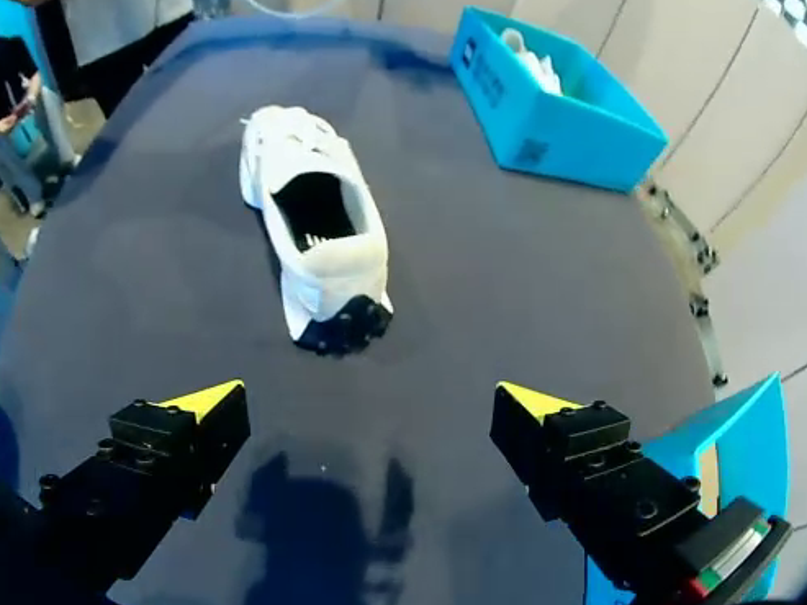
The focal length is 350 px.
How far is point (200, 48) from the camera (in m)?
0.584
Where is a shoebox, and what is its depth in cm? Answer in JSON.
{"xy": [590, 134], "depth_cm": 40.0}
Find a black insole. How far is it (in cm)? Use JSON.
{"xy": [310, 203], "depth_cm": 28.3}
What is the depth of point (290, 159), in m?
0.252
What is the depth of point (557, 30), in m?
1.402
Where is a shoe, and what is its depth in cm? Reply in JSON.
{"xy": [300, 170], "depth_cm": 24.4}
